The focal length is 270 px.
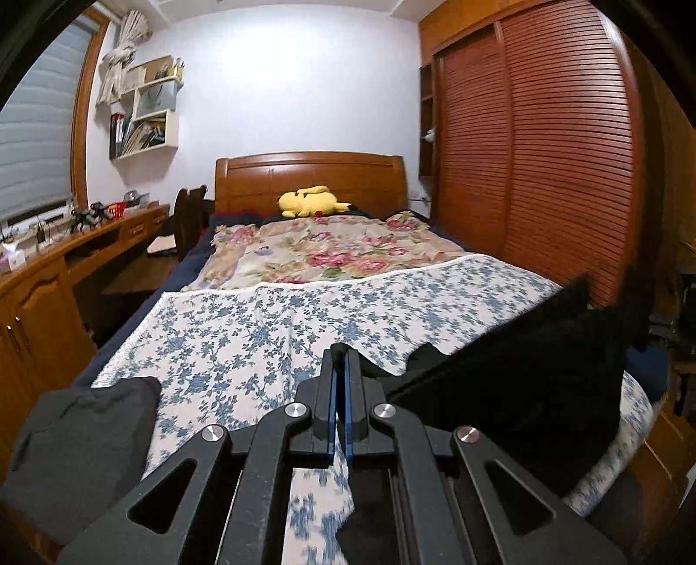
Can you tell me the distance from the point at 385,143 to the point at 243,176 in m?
1.091

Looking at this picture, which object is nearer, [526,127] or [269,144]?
[526,127]

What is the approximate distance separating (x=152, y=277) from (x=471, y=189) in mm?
1731

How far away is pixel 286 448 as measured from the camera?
0.065 m

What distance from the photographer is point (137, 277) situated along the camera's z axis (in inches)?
42.41

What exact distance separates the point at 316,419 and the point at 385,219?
184.7 centimetres

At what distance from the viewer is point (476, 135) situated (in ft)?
3.747

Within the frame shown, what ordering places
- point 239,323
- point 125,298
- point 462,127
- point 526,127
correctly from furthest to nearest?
1. point 462,127
2. point 125,298
3. point 526,127
4. point 239,323

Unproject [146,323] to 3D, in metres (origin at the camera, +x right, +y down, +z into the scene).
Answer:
(-0.524, 0.090, 0.580)

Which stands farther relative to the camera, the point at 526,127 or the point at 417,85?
the point at 417,85

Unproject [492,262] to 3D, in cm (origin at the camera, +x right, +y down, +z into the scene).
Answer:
(57.1, -10.3, 89.3)

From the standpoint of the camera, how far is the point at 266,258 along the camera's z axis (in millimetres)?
1086

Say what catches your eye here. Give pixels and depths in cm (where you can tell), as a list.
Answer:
- grey folded cloth (78, 452)
- headboard (311, 173): 174.6 cm
- bed cover (244, 339): 55.2 cm

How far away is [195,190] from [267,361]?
44.01 inches

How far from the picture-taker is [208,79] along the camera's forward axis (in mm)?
1298

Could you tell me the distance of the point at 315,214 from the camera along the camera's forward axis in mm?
1645

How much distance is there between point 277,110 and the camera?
5.116ft

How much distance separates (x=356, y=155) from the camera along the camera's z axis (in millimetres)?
1793
